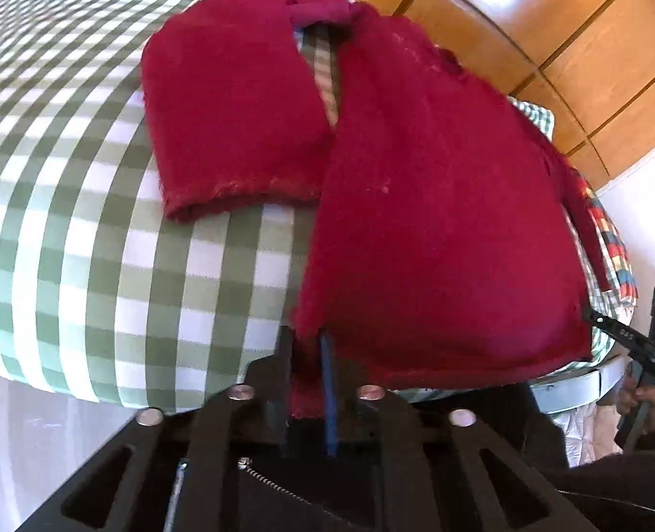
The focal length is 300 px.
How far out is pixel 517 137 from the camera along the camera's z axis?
0.326 meters

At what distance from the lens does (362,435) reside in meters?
0.066

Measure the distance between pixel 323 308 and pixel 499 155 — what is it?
25.8 centimetres

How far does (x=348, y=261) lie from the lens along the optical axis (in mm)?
125

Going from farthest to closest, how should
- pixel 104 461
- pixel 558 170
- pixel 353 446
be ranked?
1. pixel 558 170
2. pixel 353 446
3. pixel 104 461

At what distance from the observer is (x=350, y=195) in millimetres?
131

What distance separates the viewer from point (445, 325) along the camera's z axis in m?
0.147

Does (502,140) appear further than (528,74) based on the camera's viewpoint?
No

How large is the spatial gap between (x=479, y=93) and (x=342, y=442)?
423 millimetres

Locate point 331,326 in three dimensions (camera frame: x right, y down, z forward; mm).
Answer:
(2, 24, 118)

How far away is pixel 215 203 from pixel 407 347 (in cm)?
10.7

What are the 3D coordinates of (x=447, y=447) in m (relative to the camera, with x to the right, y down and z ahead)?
(0.030, 0.043, 0.058)

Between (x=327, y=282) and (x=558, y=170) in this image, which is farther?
(x=558, y=170)

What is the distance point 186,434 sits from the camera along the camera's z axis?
0.060 metres

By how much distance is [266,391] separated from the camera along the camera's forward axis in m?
0.076

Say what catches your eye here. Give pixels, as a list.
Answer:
- dark red knitted sweater [443, 210]

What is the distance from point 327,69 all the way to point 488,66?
608 millimetres

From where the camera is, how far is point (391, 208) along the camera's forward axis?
140mm
